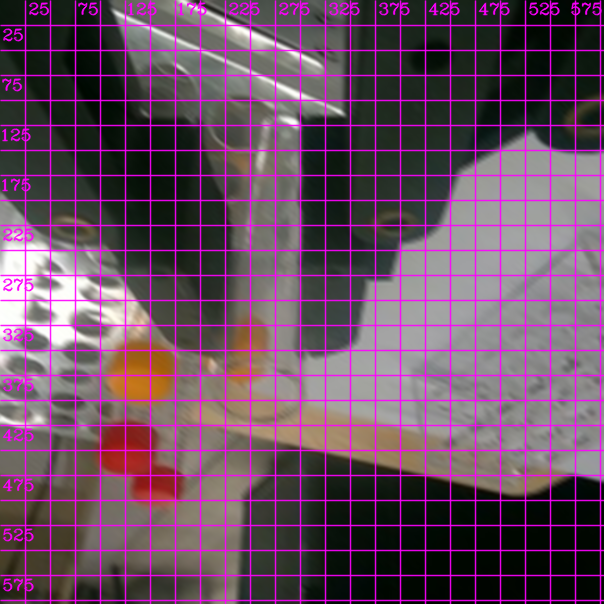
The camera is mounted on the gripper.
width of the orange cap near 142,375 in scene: 2 centimeters
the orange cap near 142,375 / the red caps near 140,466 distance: 5 centimeters
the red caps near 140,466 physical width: 2 centimeters
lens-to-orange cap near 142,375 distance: 17 centimeters
